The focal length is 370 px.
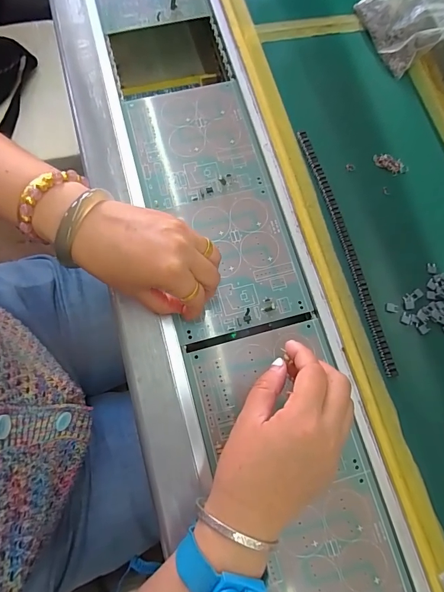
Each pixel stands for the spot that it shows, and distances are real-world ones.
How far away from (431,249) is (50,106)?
625 mm

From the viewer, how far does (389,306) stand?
12.80 inches

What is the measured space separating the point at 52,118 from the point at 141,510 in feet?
2.029

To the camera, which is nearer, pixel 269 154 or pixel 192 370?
pixel 192 370

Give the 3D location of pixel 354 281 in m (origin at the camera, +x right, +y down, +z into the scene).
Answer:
(0.115, -0.013, 0.326)

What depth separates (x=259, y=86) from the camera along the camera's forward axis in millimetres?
384

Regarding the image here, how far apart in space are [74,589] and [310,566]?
305 millimetres

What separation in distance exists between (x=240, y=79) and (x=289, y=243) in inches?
7.47

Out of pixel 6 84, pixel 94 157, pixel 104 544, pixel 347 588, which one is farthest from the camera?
pixel 6 84

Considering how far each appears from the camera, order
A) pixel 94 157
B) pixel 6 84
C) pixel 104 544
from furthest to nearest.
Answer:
pixel 6 84
pixel 104 544
pixel 94 157

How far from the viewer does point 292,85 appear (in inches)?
15.54

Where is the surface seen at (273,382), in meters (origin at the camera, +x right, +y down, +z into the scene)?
(0.036, 0.060, 0.261)

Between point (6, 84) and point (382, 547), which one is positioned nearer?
point (382, 547)

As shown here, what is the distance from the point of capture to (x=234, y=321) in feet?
1.079

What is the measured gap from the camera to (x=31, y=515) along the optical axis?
0.287 meters

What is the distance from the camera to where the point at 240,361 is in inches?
12.67

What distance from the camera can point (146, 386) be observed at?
0.997 ft

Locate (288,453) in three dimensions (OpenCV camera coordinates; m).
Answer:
(0.039, 0.093, 0.221)

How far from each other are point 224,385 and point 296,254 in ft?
0.443

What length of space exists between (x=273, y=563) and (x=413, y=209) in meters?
0.329

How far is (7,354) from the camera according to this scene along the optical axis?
296mm

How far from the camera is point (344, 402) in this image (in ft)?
0.832

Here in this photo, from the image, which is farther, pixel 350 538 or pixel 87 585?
pixel 87 585
